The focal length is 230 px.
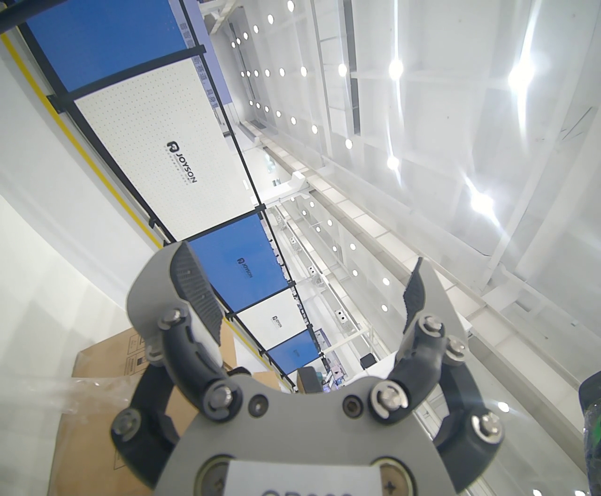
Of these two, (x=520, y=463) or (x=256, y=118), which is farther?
(x=256, y=118)

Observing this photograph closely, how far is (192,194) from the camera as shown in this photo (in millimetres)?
2229

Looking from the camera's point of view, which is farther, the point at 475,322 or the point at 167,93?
the point at 475,322

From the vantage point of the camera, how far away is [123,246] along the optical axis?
167.0 cm

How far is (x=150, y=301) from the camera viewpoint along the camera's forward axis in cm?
7.9

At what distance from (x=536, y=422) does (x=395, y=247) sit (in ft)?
15.39

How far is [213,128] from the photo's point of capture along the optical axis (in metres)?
1.98

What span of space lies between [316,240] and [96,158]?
6788mm

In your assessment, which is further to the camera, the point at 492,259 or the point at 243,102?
the point at 243,102

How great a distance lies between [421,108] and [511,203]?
8.314 feet

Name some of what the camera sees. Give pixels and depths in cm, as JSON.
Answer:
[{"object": "ceiling", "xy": [446, 117], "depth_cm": 415.6}]

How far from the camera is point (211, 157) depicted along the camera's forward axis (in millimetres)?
2106

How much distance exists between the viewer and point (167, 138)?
1.88m

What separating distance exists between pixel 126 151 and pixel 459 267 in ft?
21.21

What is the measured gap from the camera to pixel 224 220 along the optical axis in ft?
8.31

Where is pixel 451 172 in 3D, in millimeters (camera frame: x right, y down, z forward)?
(3022, -1574, 4588)

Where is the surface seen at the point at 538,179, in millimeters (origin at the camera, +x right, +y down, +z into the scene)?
(3731, -1109, 3331)

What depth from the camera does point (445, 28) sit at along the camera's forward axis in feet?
10.90
